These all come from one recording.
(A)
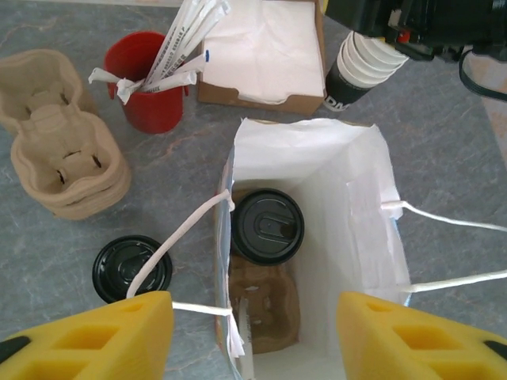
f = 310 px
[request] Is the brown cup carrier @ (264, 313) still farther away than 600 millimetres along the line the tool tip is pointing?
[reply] No
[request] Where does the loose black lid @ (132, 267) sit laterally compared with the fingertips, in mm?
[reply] Left by 153 millimetres
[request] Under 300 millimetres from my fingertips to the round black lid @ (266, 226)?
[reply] Yes
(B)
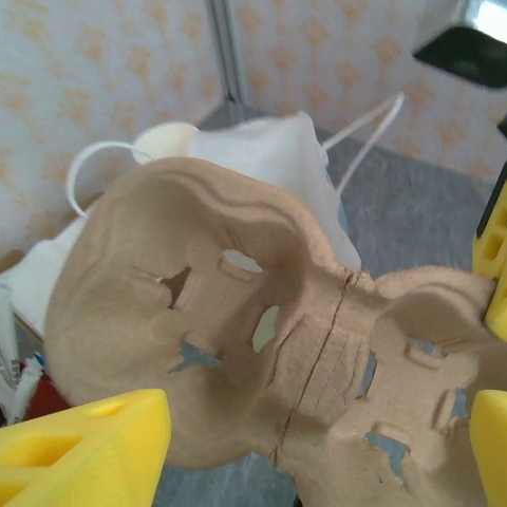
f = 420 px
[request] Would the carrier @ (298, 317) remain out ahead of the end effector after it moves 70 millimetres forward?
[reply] No
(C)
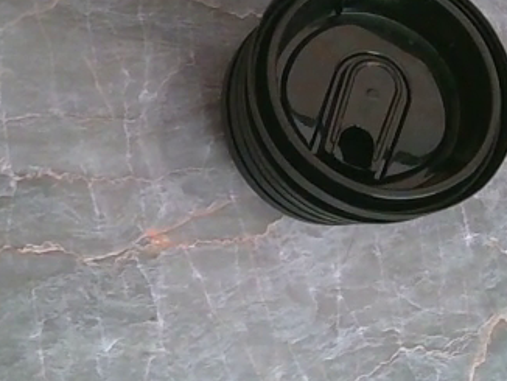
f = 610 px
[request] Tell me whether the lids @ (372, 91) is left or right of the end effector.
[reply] Right
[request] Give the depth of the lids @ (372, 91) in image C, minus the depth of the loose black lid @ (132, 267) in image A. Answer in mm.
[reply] -172 millimetres
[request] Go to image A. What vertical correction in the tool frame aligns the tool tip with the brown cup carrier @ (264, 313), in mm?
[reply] Down by 284 millimetres
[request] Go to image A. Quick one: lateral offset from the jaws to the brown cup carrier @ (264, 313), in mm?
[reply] Right by 17 millimetres
